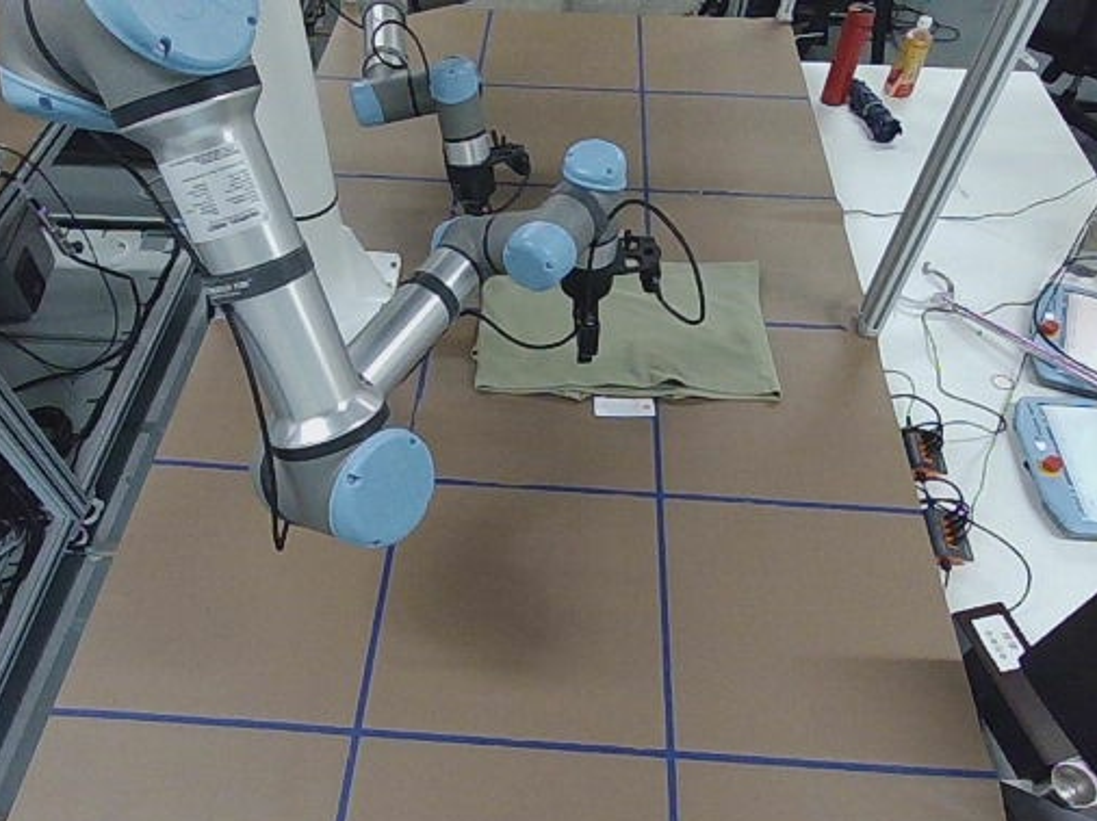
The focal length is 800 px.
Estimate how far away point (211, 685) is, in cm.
105.7
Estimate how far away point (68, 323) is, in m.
2.500
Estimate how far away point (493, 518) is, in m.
1.207
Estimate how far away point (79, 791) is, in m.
0.977
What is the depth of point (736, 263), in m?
1.552
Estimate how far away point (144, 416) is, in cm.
240.2
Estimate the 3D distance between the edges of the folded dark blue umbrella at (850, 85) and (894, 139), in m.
0.224
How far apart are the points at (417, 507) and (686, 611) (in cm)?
50.4
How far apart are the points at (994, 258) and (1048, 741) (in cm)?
114.4
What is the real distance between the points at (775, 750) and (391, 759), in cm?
48.2
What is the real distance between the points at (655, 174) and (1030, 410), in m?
0.880
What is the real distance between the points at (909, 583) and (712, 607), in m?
0.292
